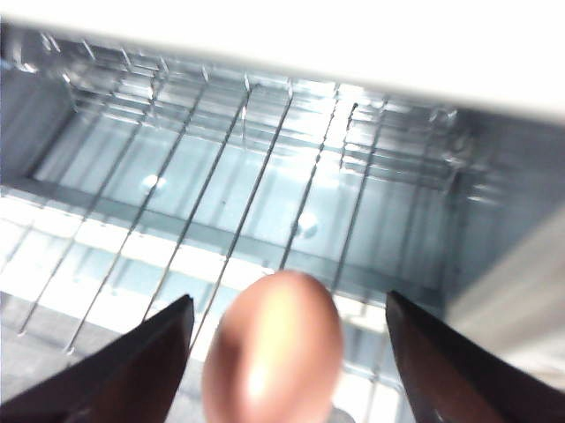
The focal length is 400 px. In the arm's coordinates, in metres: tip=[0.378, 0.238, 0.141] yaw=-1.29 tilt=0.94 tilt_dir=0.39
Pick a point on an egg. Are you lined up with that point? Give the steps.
Egg: pixel (274, 352)
Going straight down, the gripper lands at: (292, 305)
Error right in the image ~ -0.004 m
Error up in the image ~ -0.015 m
Image right, in the arm's axes = (cos(yaw), sin(yaw)) = (cos(-1.29), sin(-1.29)) = (0.277, -0.961)
Image up, in the arm's axes = (-sin(yaw), cos(yaw)) = (0.961, 0.277)
Move = error right * image right + error up * image up = -0.004 * (0.277, -0.961) + (-0.015) * (0.961, 0.277) = (-0.016, 0.000) m
New position = tip + move = (0.378, 0.238) + (-0.016, 0.000) = (0.362, 0.238) m
Length of the move = sqrt((-0.016)**2 + 0.000**2) = 0.016 m
Lined up (within 0.02 m)? 0.016 < 0.02, so yes
